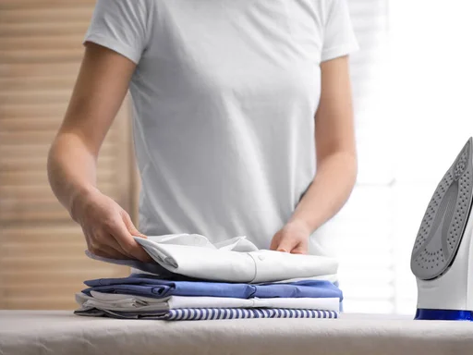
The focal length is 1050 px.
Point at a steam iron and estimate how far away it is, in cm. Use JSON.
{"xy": [463, 246], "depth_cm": 157.8}
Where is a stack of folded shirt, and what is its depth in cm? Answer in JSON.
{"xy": [215, 284], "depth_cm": 149.3}
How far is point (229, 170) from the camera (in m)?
2.073
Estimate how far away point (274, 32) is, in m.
2.150
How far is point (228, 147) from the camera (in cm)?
206.4
